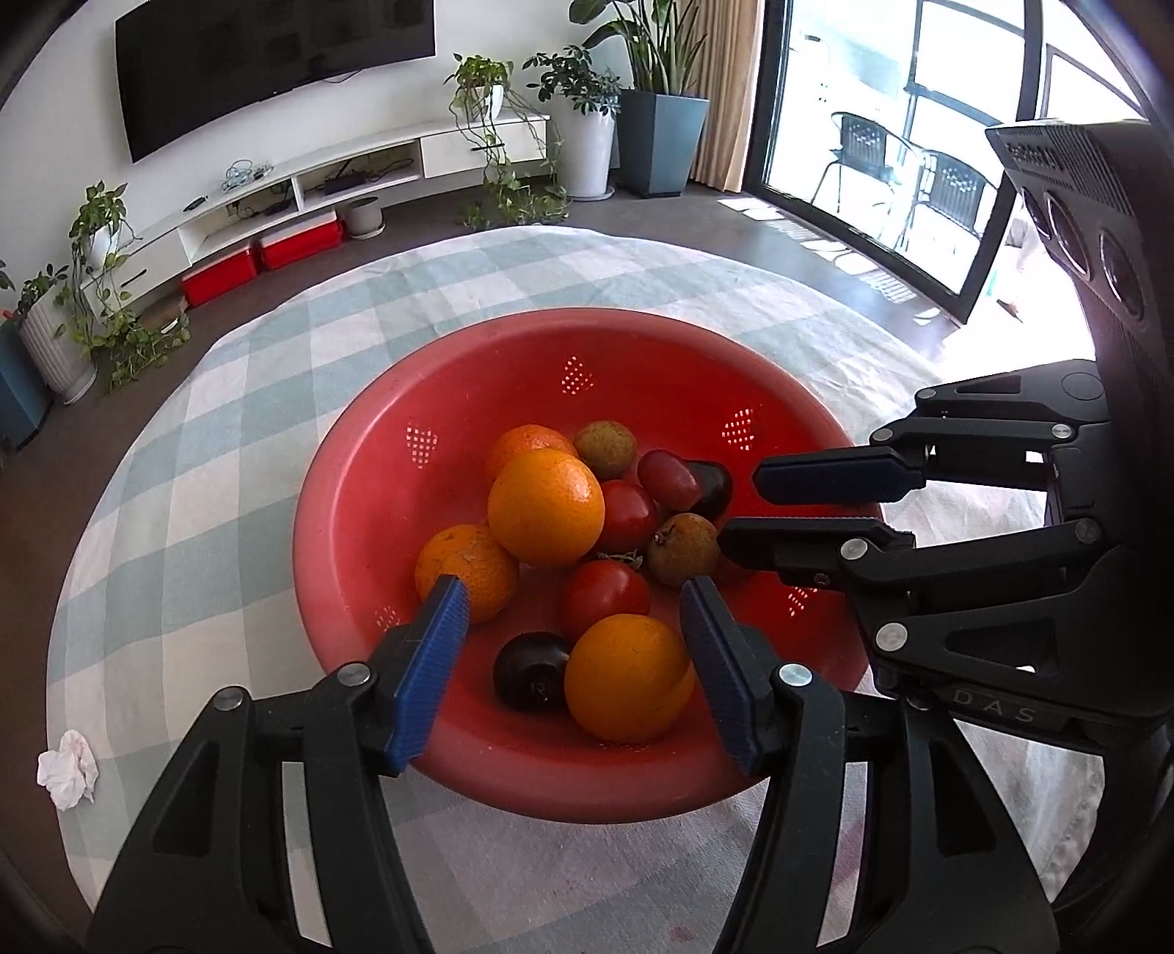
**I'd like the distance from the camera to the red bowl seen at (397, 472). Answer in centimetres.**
about 17 centimetres

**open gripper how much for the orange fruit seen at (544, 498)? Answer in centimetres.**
about 4 centimetres

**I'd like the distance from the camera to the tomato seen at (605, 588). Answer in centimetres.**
about 14 centimetres

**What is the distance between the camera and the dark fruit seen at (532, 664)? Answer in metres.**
about 0.13 metres

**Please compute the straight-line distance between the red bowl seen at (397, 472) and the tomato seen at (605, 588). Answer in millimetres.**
about 90 millimetres

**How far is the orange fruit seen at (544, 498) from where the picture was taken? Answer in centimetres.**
about 14 centimetres

